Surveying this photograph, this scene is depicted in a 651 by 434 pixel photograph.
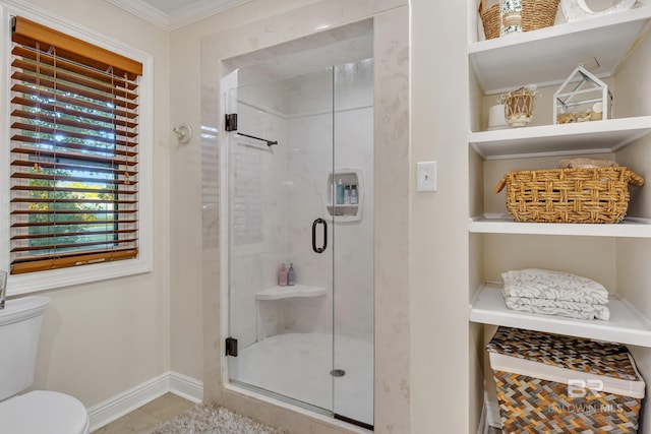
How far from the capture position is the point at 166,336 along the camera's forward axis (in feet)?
7.80

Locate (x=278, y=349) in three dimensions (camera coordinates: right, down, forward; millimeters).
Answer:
(-296, 828, 2240)

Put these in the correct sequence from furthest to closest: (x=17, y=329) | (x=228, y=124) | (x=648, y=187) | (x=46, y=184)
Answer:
(x=228, y=124) → (x=46, y=184) → (x=17, y=329) → (x=648, y=187)

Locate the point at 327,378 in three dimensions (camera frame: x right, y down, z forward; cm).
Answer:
(1, 89, 198)

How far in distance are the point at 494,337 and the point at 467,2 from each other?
55.2 inches

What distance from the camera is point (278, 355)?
7.30 ft

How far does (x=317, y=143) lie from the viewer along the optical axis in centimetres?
210

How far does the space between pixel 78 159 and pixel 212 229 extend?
779 mm

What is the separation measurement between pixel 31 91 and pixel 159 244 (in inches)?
41.3

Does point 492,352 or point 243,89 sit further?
point 243,89

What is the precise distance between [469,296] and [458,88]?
837 mm

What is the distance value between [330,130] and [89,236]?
4.83ft

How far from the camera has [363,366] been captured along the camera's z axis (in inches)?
71.8

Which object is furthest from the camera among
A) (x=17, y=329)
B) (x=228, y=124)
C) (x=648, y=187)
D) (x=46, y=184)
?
(x=228, y=124)

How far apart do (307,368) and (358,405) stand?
0.41m

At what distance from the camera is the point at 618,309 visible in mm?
1396

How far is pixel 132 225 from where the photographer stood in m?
2.21

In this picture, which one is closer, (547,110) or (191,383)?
(547,110)

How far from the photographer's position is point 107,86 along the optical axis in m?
2.02

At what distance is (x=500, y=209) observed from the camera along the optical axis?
5.94 feet

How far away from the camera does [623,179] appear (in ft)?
3.98

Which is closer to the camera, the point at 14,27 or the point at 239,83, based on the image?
the point at 14,27

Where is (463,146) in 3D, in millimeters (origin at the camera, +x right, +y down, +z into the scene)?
(553, -281, 1434)
